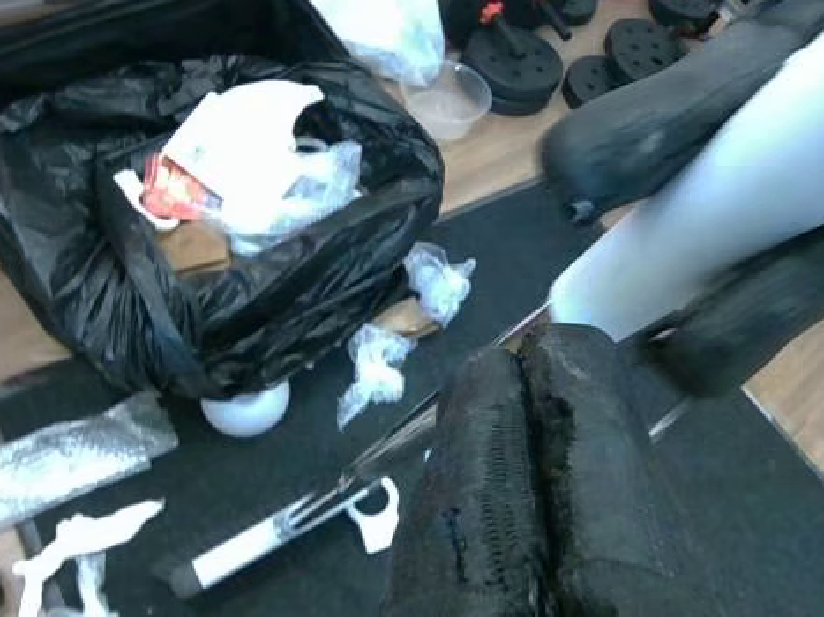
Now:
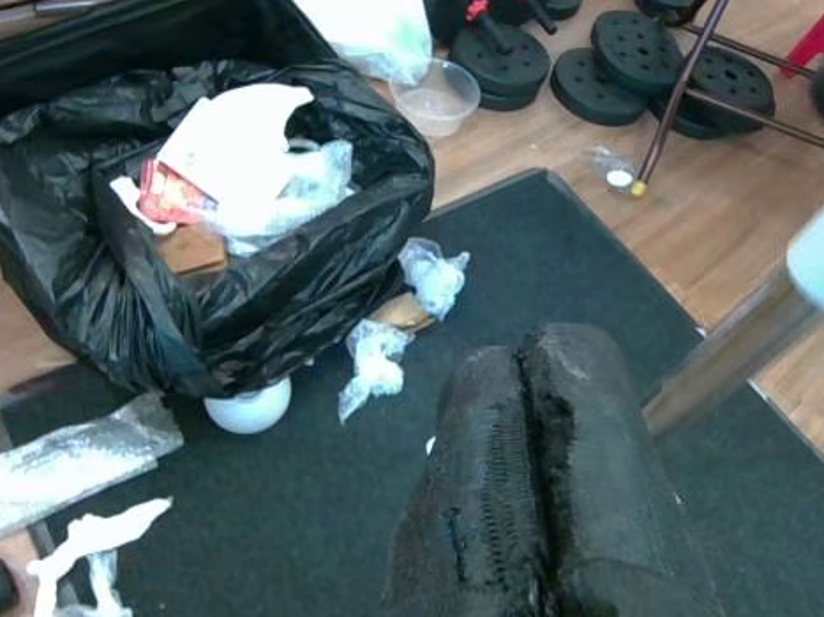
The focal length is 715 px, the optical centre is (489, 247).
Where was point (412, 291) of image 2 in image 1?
[415, 297]
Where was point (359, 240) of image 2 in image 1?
[364, 244]
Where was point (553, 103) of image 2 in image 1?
[564, 109]
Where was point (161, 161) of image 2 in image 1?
[166, 155]
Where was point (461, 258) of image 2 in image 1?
[467, 264]
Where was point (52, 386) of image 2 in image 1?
[46, 382]
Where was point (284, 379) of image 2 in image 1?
[283, 383]
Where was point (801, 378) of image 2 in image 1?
[807, 398]
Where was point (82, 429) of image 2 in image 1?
[75, 426]
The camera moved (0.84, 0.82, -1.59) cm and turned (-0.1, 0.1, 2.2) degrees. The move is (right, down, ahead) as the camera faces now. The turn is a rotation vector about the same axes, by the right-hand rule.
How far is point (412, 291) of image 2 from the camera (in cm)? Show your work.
Match in image 1: (415, 297)
Lens distortion: small
With the camera's turn undone = (415, 297) rotated by (0.1, -0.1, -2.2) degrees = (416, 299)
Shift in y = 299 - 291 = 8 px, too small to triangulate
Estimated depth ≈ 95.4 cm
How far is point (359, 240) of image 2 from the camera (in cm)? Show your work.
Match in image 1: (364, 244)
Lens distortion: small
With the camera's turn undone = (364, 244) rotated by (0.1, -0.1, -2.2) degrees = (363, 248)
Shift in y = 248 - 240 = 8 px, too small to triangulate
Estimated depth ≈ 84.2 cm
